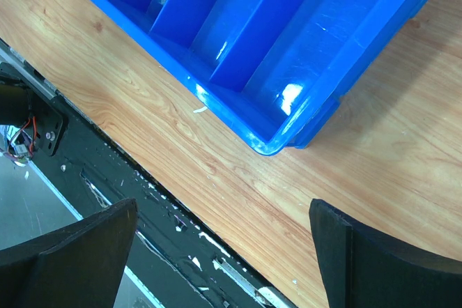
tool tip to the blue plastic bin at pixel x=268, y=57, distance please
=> 0.189 m
